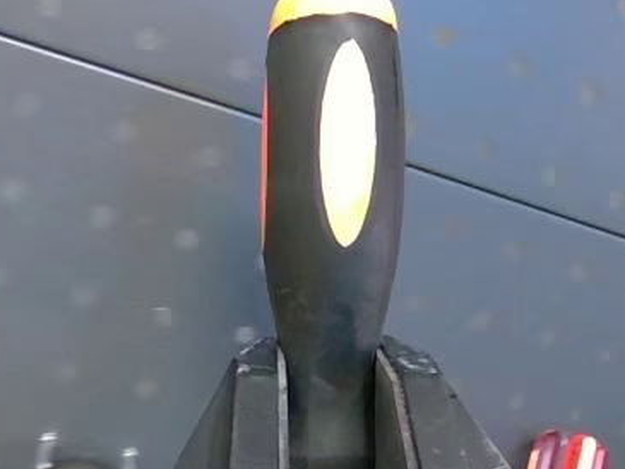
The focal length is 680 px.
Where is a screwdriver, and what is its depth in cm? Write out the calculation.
Pixel: (333, 105)
Edge pixels: (267, 287), (391, 287)
Span in pixels = 391 - 267 = 124 px
Real span: about 2.1 cm
Depth = focal length * real span / span in pixels = 680 * 2.1 / 124 = 11.5 cm
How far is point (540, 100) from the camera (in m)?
0.191
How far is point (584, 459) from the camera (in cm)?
21.5
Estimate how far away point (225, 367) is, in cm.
20.8
